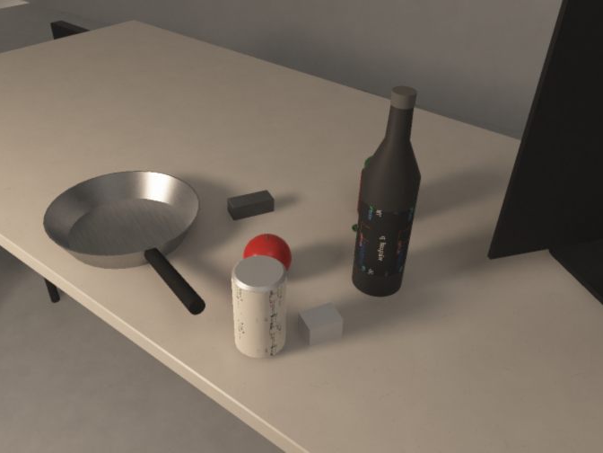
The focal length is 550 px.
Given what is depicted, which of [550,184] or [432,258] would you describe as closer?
[550,184]

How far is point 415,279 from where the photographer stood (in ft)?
2.743

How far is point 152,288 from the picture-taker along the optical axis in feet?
2.634

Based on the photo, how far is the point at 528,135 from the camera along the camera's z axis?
2.110 ft

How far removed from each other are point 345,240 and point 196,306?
0.316 metres

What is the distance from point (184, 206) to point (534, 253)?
593 millimetres

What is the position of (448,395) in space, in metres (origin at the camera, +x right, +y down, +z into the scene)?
(0.179, 0.205, 0.666)

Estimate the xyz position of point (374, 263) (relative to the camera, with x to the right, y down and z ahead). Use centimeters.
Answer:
(10.3, 5.2, 76.9)

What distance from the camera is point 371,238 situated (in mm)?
748

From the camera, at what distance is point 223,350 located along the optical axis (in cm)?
71.2

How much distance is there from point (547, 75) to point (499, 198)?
458 mm

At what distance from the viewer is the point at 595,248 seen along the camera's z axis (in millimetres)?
898

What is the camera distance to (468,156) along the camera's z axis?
45.77 inches

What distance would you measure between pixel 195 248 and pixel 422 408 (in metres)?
0.430

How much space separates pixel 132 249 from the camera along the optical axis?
2.850 ft

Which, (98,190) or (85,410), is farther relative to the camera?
(85,410)
